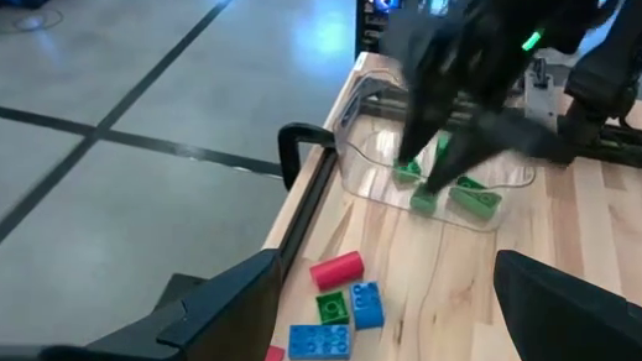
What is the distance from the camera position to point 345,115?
66.1 cm

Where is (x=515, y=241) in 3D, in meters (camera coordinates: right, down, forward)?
(0.257, 0.081, 0.508)

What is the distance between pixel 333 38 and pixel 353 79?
187.1cm

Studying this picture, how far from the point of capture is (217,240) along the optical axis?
154.1 centimetres

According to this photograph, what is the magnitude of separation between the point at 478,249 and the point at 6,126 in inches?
90.08

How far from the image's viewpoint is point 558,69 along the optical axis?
72.2 cm

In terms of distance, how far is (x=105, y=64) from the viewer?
7.661 feet

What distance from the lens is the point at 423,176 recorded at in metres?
0.584

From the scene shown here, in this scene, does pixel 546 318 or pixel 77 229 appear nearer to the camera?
pixel 546 318

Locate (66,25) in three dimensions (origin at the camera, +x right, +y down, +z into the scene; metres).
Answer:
(-1.581, -0.965, 2.642)

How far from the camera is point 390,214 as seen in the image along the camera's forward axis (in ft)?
1.793

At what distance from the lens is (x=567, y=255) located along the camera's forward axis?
49.1 centimetres

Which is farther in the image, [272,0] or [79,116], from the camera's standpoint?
[272,0]

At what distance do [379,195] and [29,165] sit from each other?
1853mm

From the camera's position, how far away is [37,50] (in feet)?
8.072

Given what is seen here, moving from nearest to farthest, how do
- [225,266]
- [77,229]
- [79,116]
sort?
[225,266] → [77,229] → [79,116]

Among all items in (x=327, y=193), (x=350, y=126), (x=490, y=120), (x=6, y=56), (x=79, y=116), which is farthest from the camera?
(x=6, y=56)

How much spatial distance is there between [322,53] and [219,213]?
3.969ft

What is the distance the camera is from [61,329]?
4.381ft

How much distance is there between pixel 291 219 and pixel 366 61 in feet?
1.325

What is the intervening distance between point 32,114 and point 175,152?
0.811m

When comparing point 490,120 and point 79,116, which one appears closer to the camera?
point 490,120

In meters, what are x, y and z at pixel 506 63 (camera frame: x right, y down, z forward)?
(0.122, -0.077, 0.256)
